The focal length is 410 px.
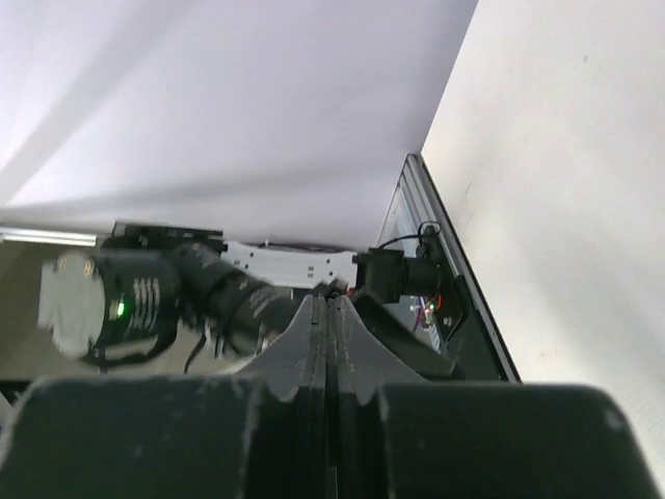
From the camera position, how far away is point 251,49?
647mm

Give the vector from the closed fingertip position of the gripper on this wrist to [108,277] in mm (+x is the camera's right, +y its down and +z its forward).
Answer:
(-121, -4, 68)

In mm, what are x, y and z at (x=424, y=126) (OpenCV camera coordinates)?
(172, -241, 769)

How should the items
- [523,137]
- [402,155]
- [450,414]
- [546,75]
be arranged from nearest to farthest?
[450,414] → [546,75] → [523,137] → [402,155]

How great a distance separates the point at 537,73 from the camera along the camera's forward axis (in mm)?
447

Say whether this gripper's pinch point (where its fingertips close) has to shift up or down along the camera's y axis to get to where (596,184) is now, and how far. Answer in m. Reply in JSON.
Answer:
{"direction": "up", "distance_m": 0.078}

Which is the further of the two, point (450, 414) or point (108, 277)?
point (108, 277)

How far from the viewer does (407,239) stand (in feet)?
2.530

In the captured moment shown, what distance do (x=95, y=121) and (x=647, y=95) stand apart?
81.0cm

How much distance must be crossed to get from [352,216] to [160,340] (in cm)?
73.3

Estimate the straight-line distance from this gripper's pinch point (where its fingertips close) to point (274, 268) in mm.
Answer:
450

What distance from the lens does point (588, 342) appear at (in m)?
0.345

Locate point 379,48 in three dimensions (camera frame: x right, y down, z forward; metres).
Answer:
(0.074, -0.332, 0.654)

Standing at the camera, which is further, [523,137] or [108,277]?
[523,137]

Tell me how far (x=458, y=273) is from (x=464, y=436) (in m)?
0.578

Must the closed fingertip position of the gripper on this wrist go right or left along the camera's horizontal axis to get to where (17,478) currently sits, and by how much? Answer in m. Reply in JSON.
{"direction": "left", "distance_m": 0.022}

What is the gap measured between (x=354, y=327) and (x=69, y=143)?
0.867 metres

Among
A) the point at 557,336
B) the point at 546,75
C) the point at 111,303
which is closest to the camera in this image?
the point at 111,303

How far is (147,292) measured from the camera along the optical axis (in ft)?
0.766

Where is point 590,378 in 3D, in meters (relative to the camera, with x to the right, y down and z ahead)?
(0.217, 0.107, 0.339)

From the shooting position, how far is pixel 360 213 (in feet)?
3.108

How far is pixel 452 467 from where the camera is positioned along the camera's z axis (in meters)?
0.032

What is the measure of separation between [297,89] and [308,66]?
0.047m

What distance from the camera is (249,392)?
40mm

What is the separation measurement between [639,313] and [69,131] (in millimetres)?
894

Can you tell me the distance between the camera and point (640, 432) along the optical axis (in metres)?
0.031

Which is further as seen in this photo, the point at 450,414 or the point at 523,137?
the point at 523,137
